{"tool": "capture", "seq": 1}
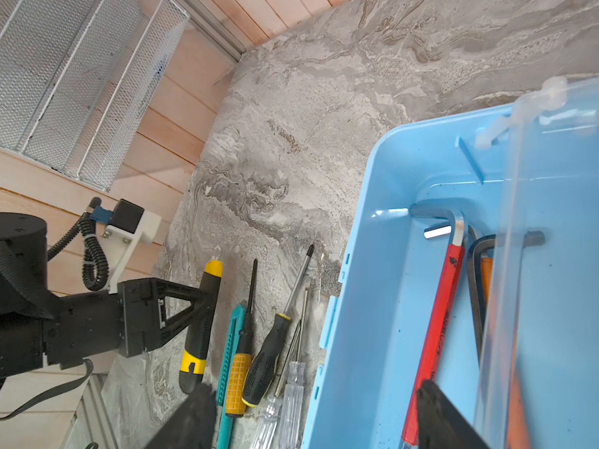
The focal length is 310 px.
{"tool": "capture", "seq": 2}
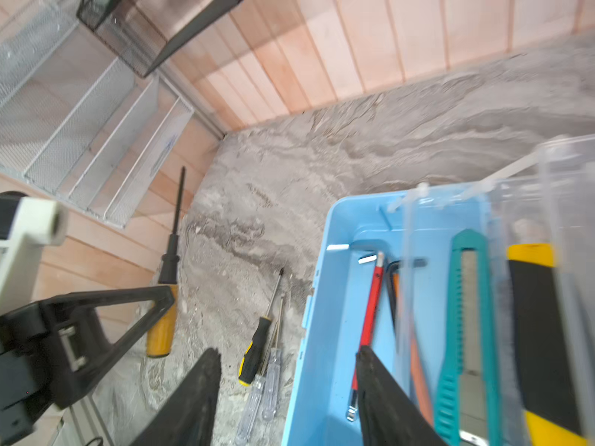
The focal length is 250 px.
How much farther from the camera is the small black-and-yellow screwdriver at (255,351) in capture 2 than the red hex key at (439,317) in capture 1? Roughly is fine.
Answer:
136 millimetres
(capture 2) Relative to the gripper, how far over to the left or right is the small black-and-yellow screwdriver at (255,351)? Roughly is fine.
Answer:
35 millimetres left
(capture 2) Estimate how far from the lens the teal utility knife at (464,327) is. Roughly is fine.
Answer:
178 millimetres
